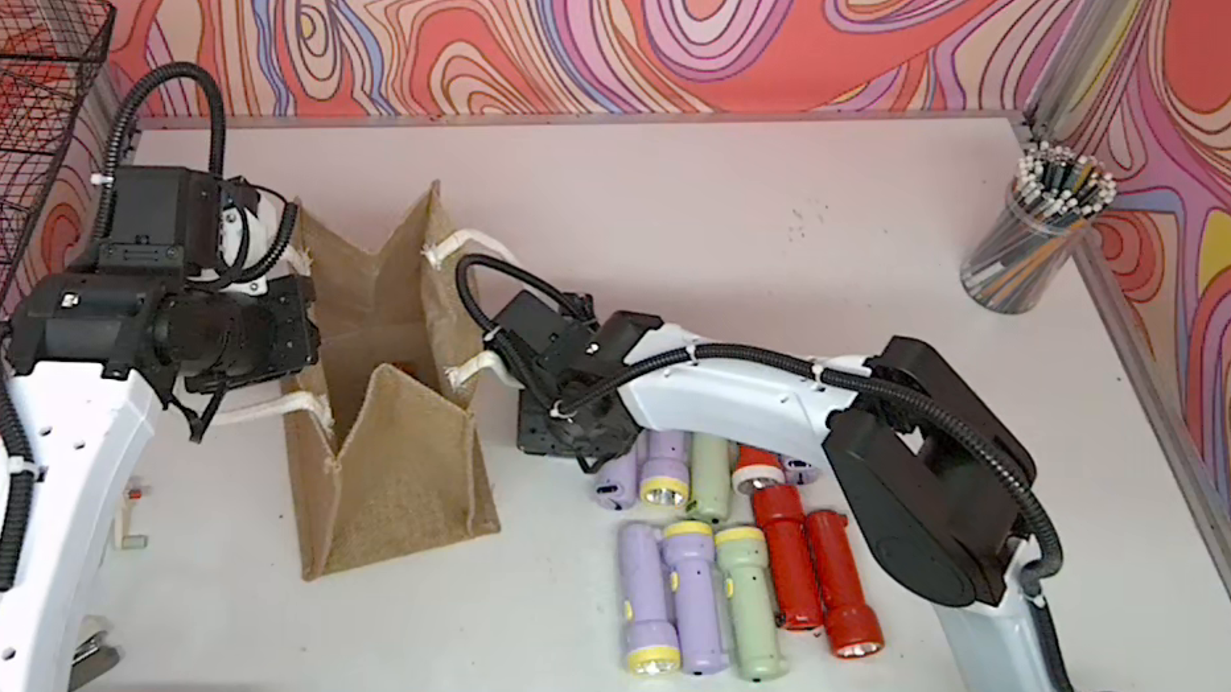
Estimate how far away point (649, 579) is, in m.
0.840
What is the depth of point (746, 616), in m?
0.822
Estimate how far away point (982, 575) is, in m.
0.525
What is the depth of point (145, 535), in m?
0.894
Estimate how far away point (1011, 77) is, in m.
1.233
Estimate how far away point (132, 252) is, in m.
0.566
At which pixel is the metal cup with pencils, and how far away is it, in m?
(1054, 194), 0.920 m
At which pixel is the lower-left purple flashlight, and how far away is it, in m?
(653, 651), 0.800 m
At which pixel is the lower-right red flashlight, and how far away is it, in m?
(853, 625), 0.817 m
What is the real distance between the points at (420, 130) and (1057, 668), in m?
0.908
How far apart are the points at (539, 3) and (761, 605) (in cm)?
68.8
